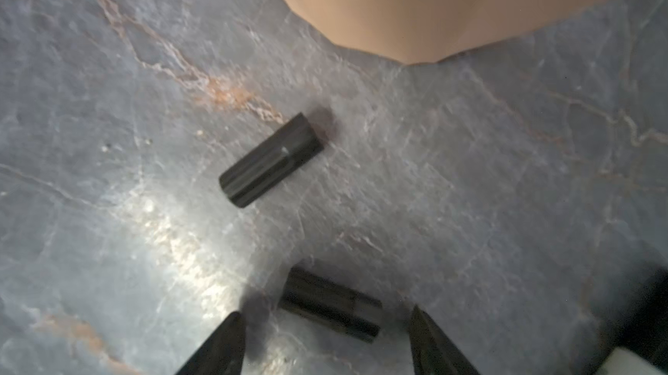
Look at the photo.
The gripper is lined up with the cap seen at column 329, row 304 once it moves zero centimetres right and one centimetre up.
